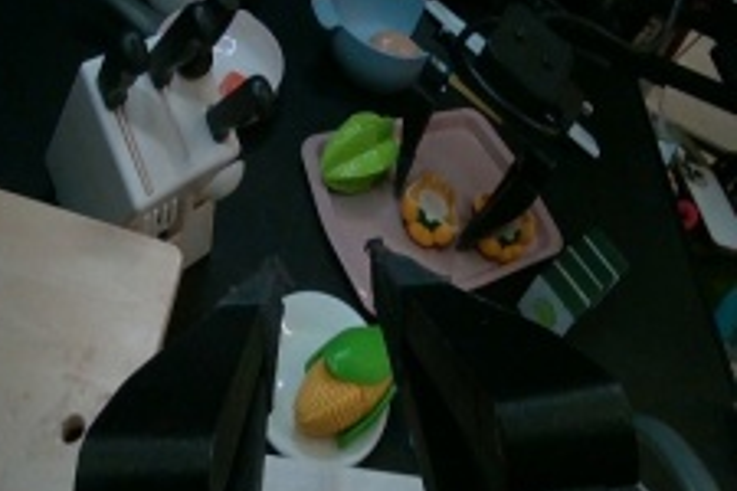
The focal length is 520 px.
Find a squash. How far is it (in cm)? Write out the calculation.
Pixel: (430, 227)
Endpoints: (401, 209), (456, 209)
Size in pixels = 456 − 401 = 55 px
Physical size ≈ 4.5 cm
Depth = focal length × physical size ÷ size in pixels = 520 × 4.5 ÷ 55 = 42.5 cm
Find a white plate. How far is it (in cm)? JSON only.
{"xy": [322, 450], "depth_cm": 30.5}
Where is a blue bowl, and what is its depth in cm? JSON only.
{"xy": [381, 14], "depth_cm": 54.7}
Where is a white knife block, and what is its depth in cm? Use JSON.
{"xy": [155, 103], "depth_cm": 26.6}
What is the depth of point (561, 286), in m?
0.382
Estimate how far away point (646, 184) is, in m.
0.544
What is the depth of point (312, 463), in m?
0.277
